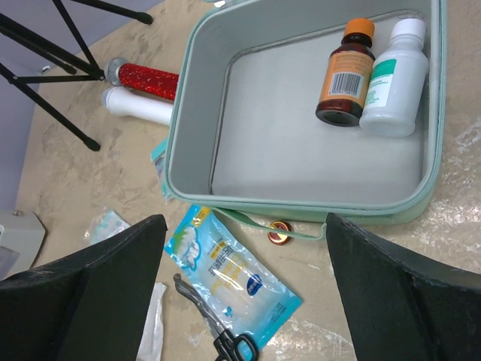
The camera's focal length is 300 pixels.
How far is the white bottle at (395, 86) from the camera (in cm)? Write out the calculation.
True size ~ 10.4 cm
Edge pixels: (384, 136), (411, 19)
Size in the image = sqrt((411 - 384)**2 + (136 - 19)**2) = 120 px
Depth = focal length * true size / size in the image = 300 * 10.4 / 120 = 26.0 cm
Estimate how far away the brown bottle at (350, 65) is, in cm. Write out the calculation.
True size ~ 10.3 cm
Edge pixels: (335, 124), (363, 19)
Size in the image = sqrt((363 - 335)**2 + (124 - 19)**2) = 109 px
Depth = focal length * true size / size in the image = 300 * 10.3 / 109 = 28.3 cm
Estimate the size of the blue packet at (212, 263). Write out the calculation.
True size ~ 17.3 cm
Edge pixels: (177, 228), (278, 328)
Size in the image = sqrt((278 - 177)**2 + (328 - 228)**2) = 142 px
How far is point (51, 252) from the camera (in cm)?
55.4
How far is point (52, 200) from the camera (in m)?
0.594
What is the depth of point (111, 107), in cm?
48.2
